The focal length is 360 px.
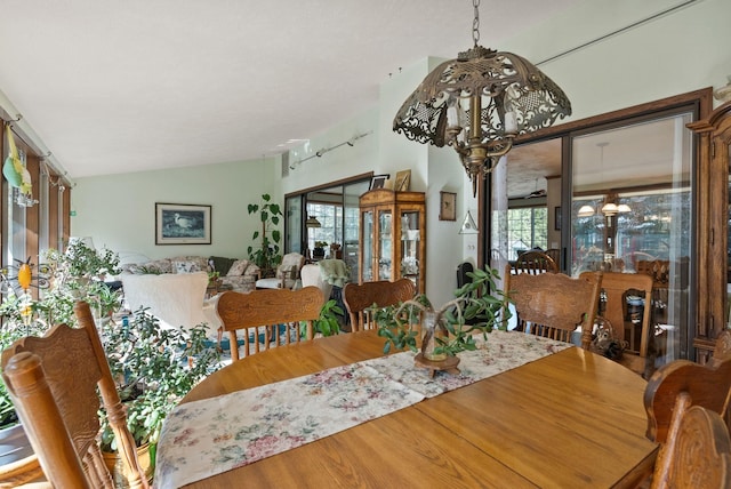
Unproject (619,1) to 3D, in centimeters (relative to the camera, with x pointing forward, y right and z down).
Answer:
(264, 187, -179)

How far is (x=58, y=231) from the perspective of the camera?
5484 mm

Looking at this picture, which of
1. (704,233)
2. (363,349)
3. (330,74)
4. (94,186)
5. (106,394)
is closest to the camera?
(106,394)

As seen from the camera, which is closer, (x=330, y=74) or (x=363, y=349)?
(x=363, y=349)

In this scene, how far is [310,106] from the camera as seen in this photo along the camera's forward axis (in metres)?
4.79

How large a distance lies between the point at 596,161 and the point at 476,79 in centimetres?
224

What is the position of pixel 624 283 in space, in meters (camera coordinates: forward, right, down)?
(2.01, 1.45, 0.22)

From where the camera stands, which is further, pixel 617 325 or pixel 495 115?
pixel 495 115

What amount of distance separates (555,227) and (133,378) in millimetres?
6655

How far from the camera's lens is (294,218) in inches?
301

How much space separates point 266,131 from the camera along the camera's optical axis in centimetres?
575

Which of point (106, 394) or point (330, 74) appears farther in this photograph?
point (330, 74)

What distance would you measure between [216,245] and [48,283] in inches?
191

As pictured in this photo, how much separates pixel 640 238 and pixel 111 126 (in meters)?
5.44

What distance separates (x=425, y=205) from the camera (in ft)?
12.5

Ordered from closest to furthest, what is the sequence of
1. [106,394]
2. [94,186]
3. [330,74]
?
[106,394] → [330,74] → [94,186]

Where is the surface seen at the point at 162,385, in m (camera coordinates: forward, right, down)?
(1.60, -0.91, 0.63)

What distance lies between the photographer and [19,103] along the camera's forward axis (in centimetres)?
325

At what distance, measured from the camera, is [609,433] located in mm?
850

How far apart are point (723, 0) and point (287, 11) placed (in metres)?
2.74

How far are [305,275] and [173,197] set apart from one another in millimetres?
4452

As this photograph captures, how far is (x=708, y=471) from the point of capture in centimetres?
43

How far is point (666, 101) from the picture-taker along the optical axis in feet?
7.90
